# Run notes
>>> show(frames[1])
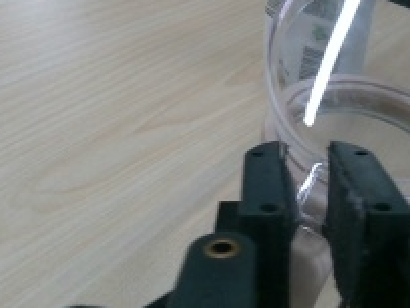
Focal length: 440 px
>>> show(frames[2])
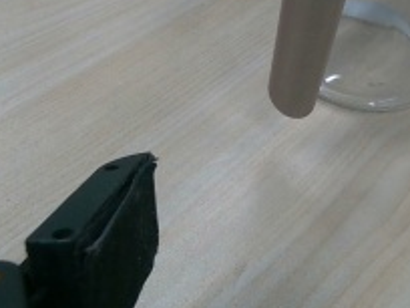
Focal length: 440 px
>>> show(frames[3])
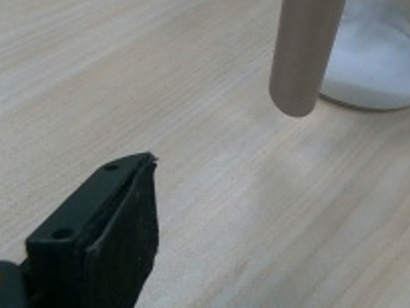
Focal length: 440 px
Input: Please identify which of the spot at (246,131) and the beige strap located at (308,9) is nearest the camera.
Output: beige strap located at (308,9)
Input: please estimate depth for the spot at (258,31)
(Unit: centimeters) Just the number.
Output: 20.8
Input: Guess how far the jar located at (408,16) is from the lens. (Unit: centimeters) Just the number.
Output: 13.7
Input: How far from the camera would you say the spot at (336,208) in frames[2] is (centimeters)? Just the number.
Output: 14.9
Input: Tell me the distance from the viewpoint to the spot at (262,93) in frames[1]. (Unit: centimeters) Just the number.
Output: 33.2
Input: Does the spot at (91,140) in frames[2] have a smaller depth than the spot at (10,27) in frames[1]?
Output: Yes.
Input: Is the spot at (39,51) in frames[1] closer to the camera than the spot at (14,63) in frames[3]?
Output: No.
